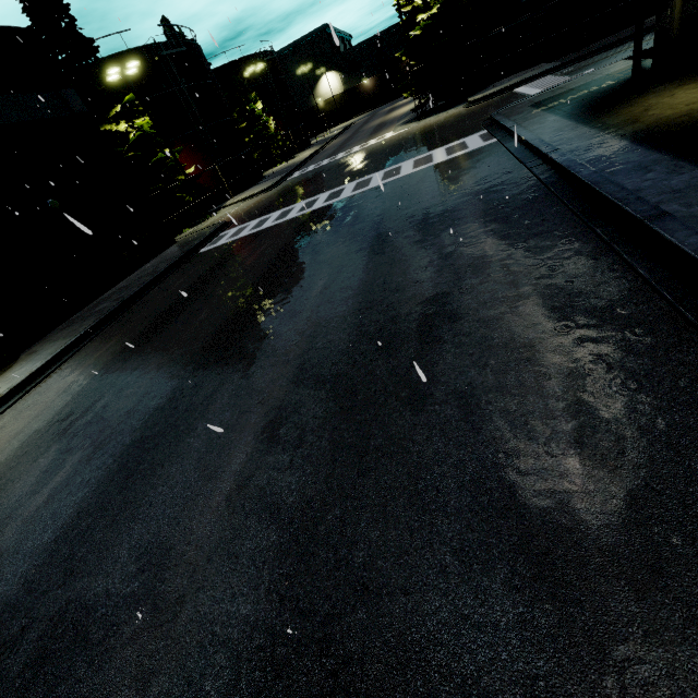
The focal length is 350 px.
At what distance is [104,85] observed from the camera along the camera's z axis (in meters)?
23.6

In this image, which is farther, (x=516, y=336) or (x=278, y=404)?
(x=278, y=404)

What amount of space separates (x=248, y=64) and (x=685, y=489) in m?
58.4

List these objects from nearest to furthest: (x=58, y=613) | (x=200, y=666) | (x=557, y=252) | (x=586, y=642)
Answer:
(x=586, y=642) < (x=200, y=666) < (x=58, y=613) < (x=557, y=252)

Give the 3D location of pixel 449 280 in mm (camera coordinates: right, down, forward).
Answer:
(1801, -1217, 6230)

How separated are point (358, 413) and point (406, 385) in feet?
2.38

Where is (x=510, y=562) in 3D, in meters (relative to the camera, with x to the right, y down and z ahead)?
(1.22, 1.61, 2.63)

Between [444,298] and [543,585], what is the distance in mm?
4229

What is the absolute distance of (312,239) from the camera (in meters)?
11.8

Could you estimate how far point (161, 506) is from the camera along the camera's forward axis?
4480 mm

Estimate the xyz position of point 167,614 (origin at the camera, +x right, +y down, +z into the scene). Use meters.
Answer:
(-1.73, 2.53, 3.32)

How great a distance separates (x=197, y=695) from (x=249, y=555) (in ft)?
3.31

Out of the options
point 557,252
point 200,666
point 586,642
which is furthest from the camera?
point 557,252

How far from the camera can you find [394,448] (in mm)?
3836

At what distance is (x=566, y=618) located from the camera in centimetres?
228

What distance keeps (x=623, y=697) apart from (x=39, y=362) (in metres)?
15.1

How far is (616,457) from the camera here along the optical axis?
2924 mm

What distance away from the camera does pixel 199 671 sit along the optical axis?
2838mm

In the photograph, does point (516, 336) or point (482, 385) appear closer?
point (482, 385)

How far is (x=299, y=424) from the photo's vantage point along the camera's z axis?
4.73m

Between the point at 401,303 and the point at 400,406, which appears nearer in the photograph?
the point at 400,406

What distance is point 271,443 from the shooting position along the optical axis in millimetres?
4648

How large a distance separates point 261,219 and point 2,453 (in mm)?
14716
